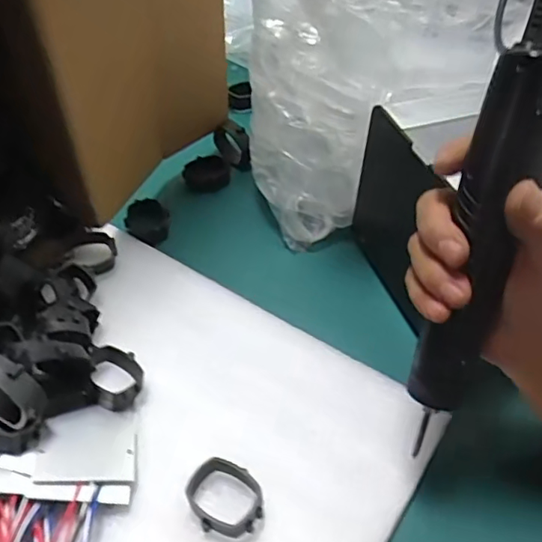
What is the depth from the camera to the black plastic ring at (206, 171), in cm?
59.8
